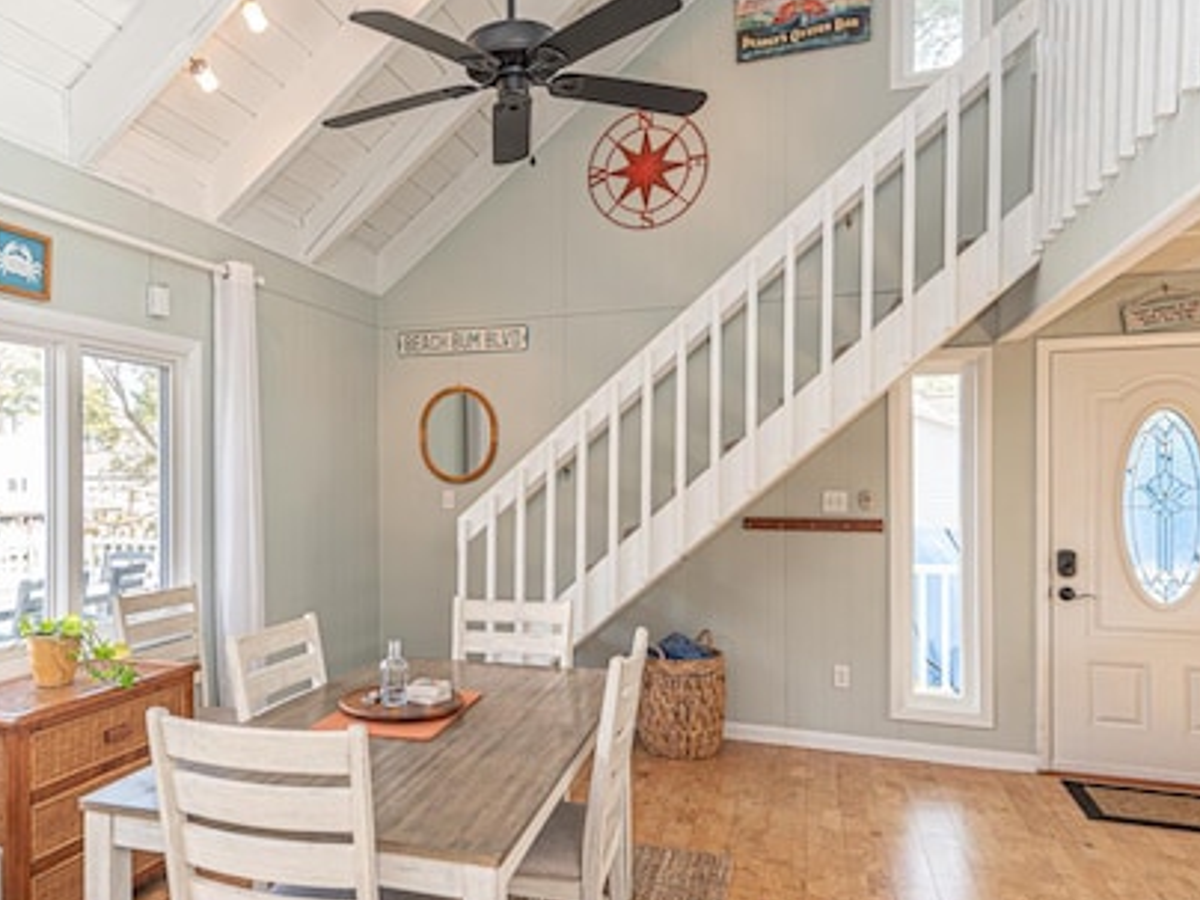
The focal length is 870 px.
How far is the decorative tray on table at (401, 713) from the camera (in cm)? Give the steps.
Endpoints: (338, 710), (476, 695)
Actual size ≈ 39.2 cm
Apparent size = √((476 − 338)² + (710 − 695)²) = 139 px
Depth = focal length × actual size ÷ apparent size = 870 × 39.2 ÷ 139 = 245.4 cm
